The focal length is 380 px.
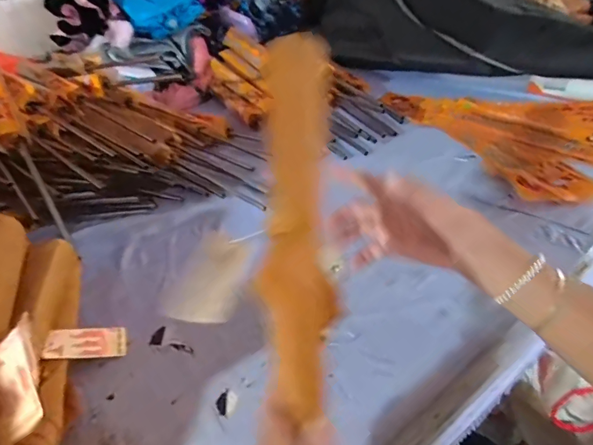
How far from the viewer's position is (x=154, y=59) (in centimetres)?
93.2

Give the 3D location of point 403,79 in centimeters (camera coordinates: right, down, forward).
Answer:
(27.2, -36.3, 95.9)

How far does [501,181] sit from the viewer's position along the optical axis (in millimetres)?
547

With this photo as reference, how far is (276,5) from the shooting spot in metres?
1.12

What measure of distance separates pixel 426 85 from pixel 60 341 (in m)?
0.91

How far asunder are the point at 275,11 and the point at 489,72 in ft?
2.12

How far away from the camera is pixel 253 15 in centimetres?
114.6

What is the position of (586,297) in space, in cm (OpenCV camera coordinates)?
(23.3, 6.0, 30.3)

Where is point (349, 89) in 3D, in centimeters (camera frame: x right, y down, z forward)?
(11.2, -28.1, 79.8)

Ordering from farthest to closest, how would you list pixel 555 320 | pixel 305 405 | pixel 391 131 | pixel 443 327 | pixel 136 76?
pixel 136 76, pixel 391 131, pixel 443 327, pixel 555 320, pixel 305 405

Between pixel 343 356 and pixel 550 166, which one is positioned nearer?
pixel 343 356

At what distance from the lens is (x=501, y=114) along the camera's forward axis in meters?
0.70

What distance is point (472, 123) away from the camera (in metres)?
0.70

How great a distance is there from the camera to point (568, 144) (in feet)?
1.97

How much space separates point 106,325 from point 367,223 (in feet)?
1.04

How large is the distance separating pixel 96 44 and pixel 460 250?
104.5cm

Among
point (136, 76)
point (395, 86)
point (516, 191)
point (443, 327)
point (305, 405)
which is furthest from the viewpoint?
point (395, 86)

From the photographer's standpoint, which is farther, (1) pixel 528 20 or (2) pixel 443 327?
(1) pixel 528 20

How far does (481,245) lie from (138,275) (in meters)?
0.41

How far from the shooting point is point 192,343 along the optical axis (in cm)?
39.8

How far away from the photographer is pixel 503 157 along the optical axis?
61.7 centimetres

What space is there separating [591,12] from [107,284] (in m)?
1.48
